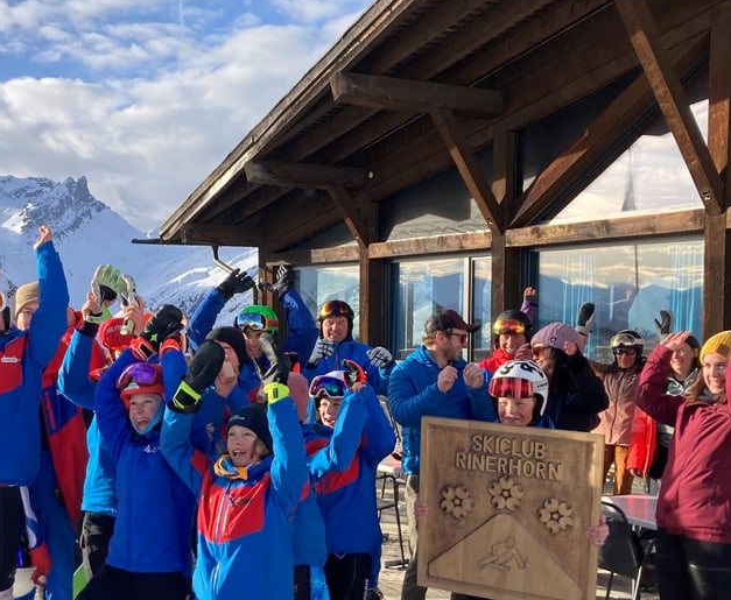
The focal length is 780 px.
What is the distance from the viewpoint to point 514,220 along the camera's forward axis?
8.42 metres

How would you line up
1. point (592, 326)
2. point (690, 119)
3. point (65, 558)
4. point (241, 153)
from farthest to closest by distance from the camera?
1. point (241, 153)
2. point (592, 326)
3. point (690, 119)
4. point (65, 558)

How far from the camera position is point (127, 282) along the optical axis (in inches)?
172

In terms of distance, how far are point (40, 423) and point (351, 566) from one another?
5.40 feet

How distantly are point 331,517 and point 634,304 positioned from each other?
4.87 meters

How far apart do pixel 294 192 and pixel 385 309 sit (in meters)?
2.82

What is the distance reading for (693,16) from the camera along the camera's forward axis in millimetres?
6744

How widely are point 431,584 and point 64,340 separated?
2356 mm

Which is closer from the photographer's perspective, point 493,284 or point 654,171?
point 654,171

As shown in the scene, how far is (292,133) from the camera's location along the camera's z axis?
9322 millimetres

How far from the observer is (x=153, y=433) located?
320 cm

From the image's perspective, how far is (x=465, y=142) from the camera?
27.4 feet

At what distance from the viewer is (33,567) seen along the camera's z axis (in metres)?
3.93

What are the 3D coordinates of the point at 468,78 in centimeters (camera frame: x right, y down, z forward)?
(111, -238, 863)

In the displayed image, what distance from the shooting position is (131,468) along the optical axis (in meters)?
3.12

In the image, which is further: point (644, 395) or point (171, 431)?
point (644, 395)

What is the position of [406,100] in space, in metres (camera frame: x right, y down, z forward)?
(0.41, -1.96, 7.90)

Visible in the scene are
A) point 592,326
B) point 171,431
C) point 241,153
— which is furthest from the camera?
point 241,153

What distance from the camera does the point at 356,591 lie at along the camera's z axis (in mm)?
3550

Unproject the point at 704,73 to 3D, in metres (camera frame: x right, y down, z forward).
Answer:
(2.92, -1.94, 6.82)

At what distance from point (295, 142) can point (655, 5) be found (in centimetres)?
457

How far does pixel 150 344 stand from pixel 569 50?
5.91 m

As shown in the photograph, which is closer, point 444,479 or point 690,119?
point 444,479
